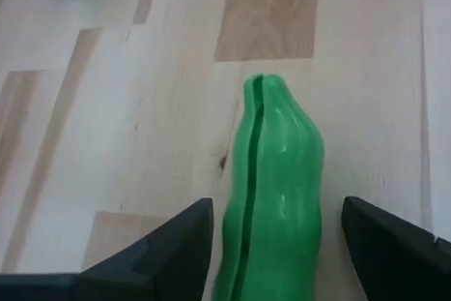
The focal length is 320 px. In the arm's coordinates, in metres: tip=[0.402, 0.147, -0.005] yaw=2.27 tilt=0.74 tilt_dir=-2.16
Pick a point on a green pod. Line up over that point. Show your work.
Green pod: pixel (271, 189)
Going straight down, the gripper lands at: (281, 209)
Offset right in the image ≈ 0.001 m
Offset up in the image ≈ 0.002 m
Image right, in the arm's axes = (cos(yaw), sin(yaw)) = (cos(2.27), sin(2.27)) = (-0.644, 0.765)
Image up, in the arm's axes = (-sin(yaw), cos(yaw)) = (-0.765, -0.644)
Move = offset right × image right + offset up × image up = 0.001 × (-0.644, 0.765) + 0.002 × (-0.765, -0.644) = (-0.002, -0.001) m
Target = tip + move = (0.402, 0.147) + (-0.002, -0.001) = (0.400, 0.146) m
Distance to move = √((-0.002)² + (-0.001)²) = 0.002 m
Already lined up (within 0.02 m)? 0.002 < 0.02, so yes
